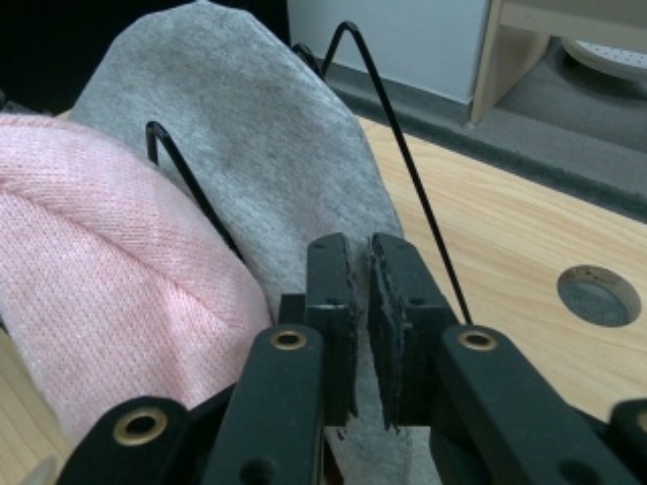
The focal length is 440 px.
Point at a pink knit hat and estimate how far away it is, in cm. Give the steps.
Position in the image: (130, 298)
Edge pixels: (8, 331), (154, 169)
Size in the image = √((154 − 8)² + (331 − 169)²) = 218 px
Actual size ≈ 5.1 cm
Distance = focal length × actual size / size in the image = 440 × 5.1 / 218 = 10.3 cm
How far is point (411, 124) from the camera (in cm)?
145.9
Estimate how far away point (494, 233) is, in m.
0.330
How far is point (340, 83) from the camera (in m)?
1.659
